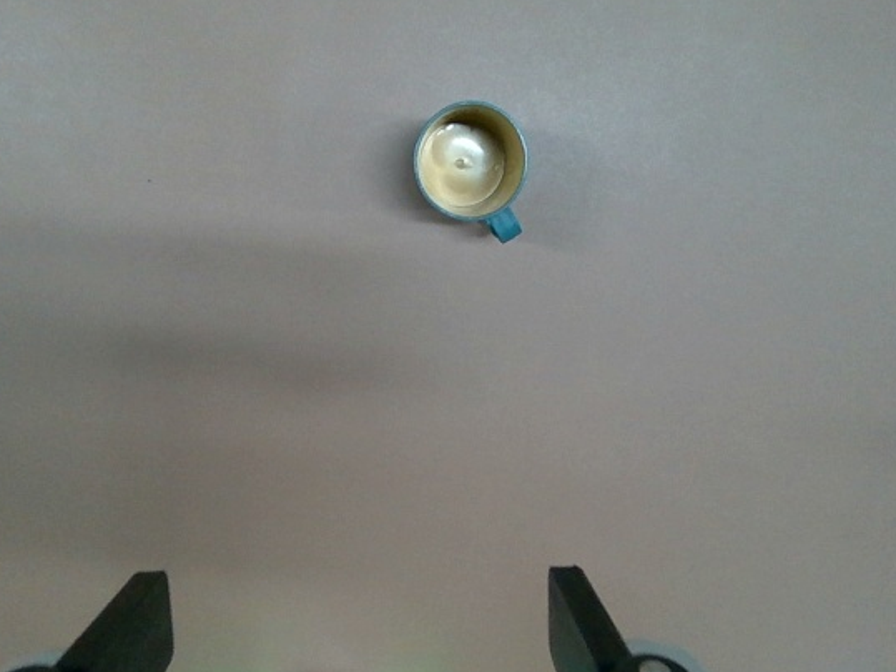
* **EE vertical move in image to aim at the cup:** up
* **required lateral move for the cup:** right
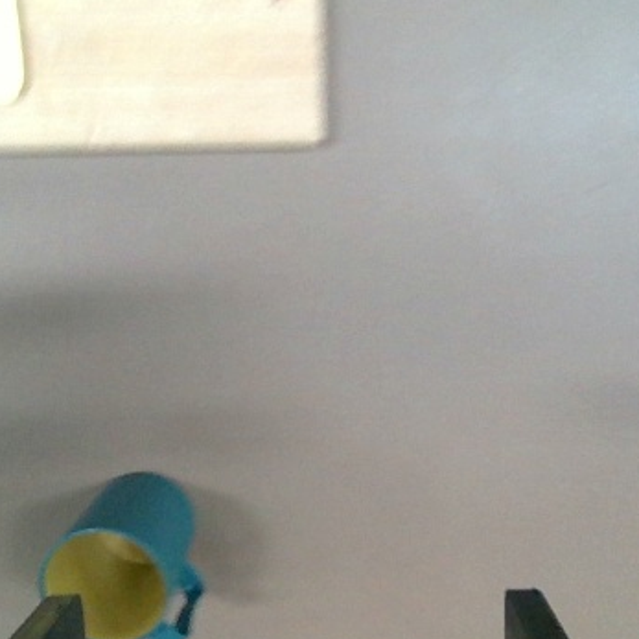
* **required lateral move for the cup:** left
